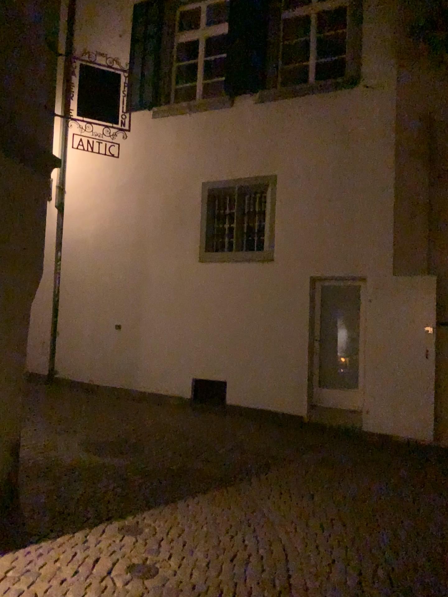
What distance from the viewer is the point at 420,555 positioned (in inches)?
141

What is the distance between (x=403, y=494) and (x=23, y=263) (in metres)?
4.07

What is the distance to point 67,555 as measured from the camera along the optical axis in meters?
3.30

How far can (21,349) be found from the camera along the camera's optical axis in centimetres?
416

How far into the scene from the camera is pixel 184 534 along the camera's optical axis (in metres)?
3.74

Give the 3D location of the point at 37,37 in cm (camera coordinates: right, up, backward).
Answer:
(-159, 218, -425)

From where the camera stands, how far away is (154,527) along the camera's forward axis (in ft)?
12.5

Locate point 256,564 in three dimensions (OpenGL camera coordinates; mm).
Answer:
(226, -1835, -3352)

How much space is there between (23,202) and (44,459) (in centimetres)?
245

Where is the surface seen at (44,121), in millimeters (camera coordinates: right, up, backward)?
(-1562, 1492, -4348)

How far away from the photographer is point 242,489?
4.72 meters

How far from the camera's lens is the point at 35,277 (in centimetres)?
426

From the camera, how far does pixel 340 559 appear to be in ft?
11.4

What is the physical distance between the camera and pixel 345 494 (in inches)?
185
